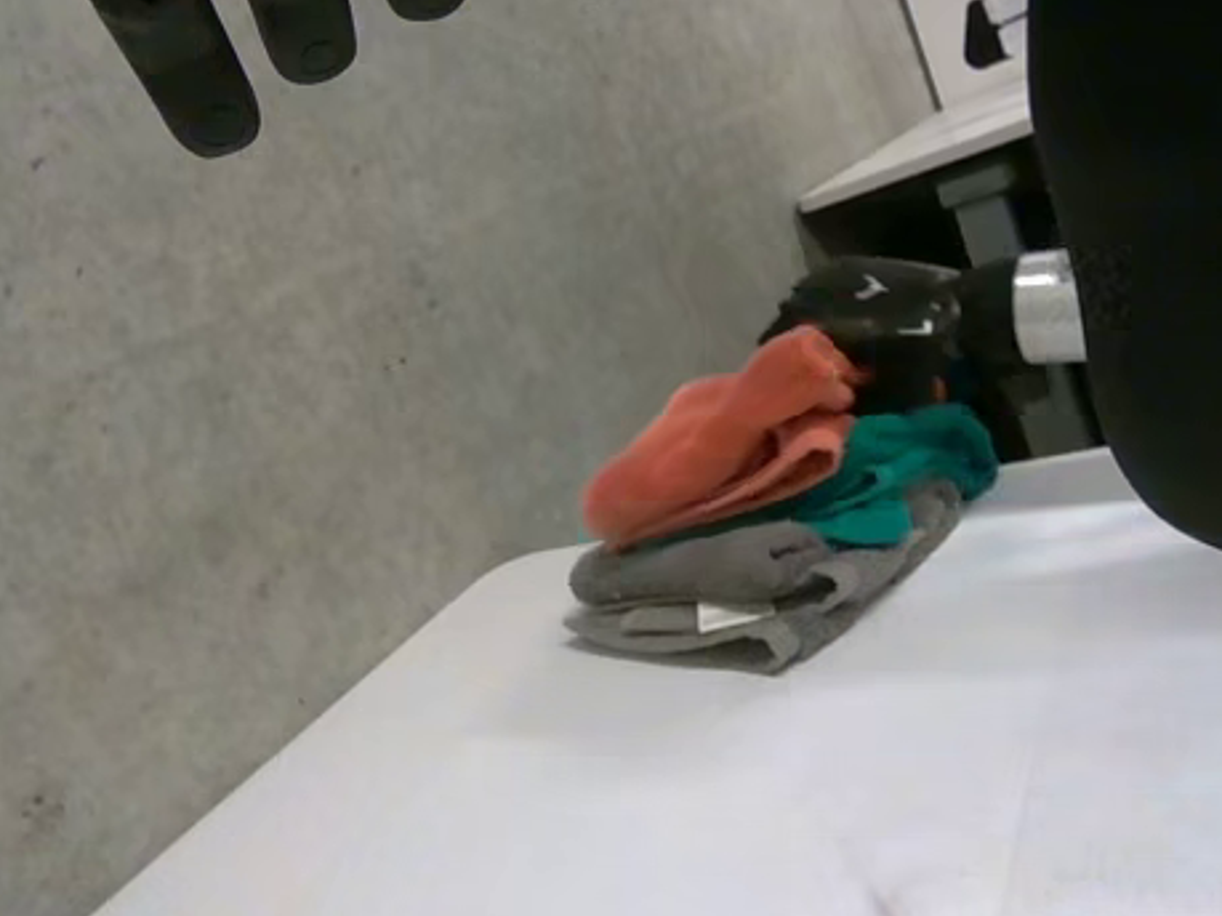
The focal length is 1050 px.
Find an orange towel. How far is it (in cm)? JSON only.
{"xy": [754, 438], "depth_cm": 61.2}
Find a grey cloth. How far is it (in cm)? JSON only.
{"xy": [829, 597], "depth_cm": 57.1}
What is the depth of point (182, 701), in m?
0.708
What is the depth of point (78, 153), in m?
0.735
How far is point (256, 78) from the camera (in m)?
0.885
